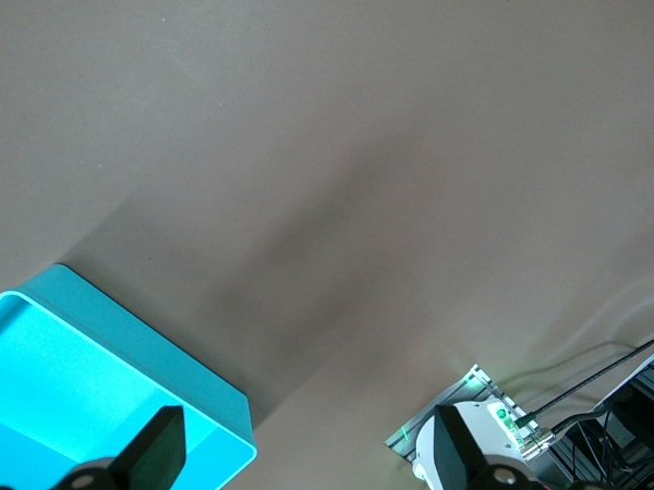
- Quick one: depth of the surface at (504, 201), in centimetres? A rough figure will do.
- 57cm
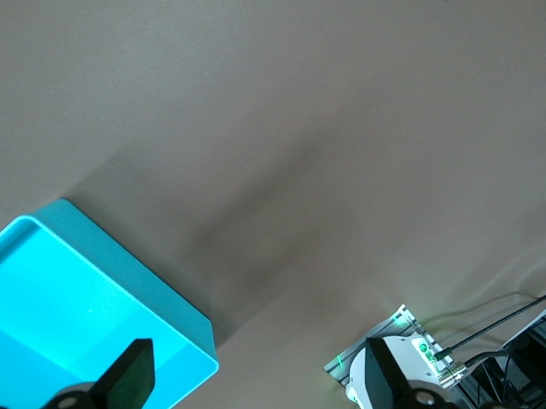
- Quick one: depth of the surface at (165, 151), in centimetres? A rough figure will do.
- 50cm
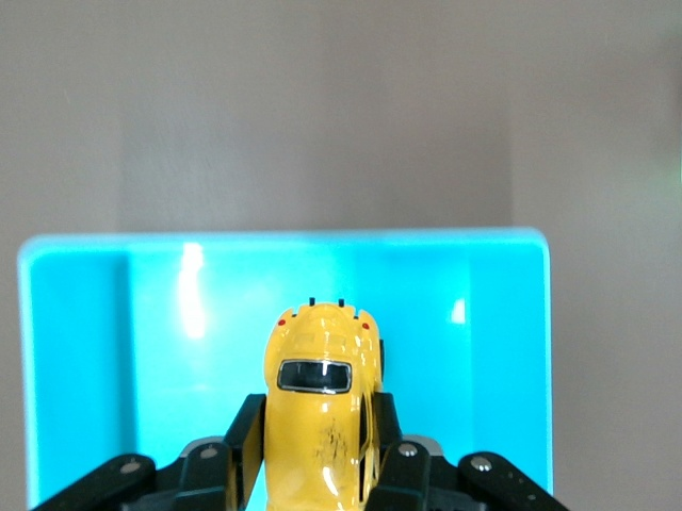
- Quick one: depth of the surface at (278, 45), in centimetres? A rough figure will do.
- 35cm
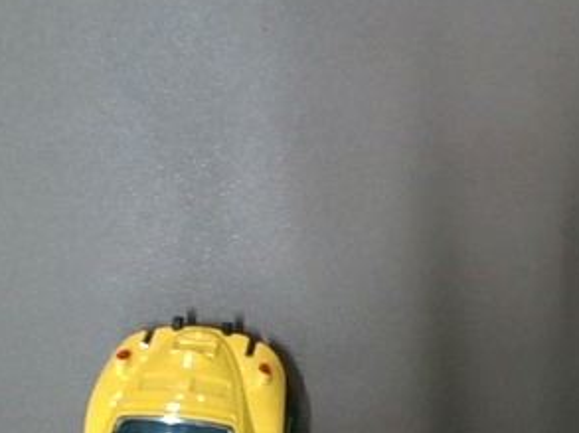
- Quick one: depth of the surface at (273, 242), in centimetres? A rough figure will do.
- 19cm
